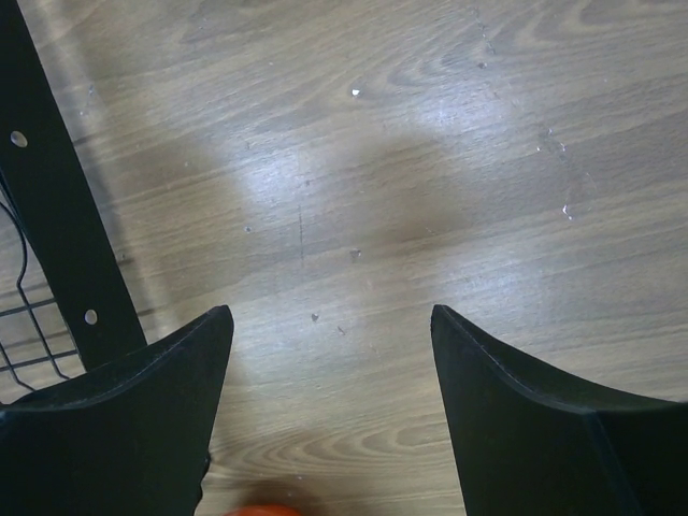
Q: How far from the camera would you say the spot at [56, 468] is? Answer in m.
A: The camera depth at the spot at [56, 468] is 0.060 meters.
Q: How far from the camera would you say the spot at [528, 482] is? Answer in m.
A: The camera depth at the spot at [528, 482] is 0.071 meters.
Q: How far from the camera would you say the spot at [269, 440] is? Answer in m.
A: The camera depth at the spot at [269, 440] is 0.292 meters.
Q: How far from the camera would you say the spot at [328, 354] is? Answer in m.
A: The camera depth at the spot at [328, 354] is 0.268 meters.
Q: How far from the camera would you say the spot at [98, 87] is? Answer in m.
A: The camera depth at the spot at [98, 87] is 0.249 meters.
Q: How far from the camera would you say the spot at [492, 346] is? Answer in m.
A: The camera depth at the spot at [492, 346] is 0.102 meters.
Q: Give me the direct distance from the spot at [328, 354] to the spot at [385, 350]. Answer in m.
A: The direct distance between the spot at [328, 354] and the spot at [385, 350] works out to 0.036 meters.
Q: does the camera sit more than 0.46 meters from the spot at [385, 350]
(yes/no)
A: No
